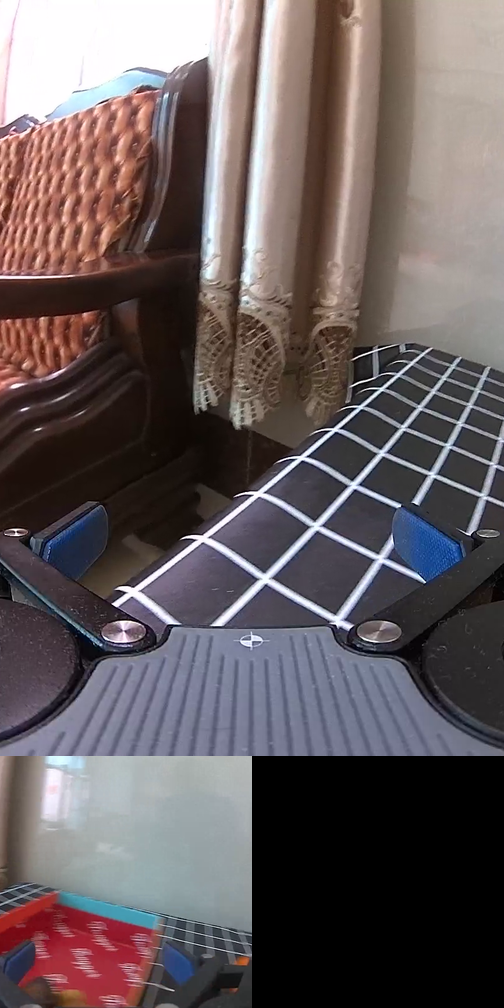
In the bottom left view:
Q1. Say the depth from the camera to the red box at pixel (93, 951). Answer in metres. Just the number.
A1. 0.311

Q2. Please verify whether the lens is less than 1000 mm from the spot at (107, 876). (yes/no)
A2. yes

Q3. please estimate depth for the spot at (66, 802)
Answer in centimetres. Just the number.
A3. 55.5

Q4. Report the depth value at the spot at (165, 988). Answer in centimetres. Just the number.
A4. 25.8

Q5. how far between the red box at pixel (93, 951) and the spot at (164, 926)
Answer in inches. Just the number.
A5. 7.1

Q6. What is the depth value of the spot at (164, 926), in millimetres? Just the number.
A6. 443

